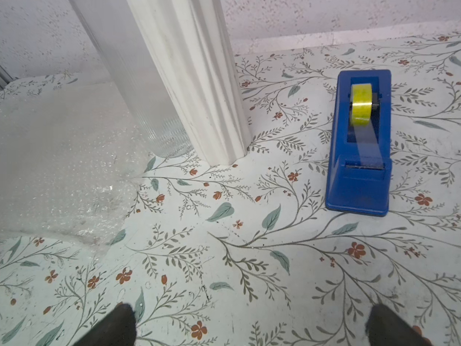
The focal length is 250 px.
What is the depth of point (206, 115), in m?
0.273
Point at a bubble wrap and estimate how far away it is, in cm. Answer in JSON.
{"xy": [37, 172], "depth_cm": 40.4}
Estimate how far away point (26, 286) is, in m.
0.285
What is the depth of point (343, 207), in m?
0.259
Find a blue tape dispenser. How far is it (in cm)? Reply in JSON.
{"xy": [360, 161], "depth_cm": 22.0}
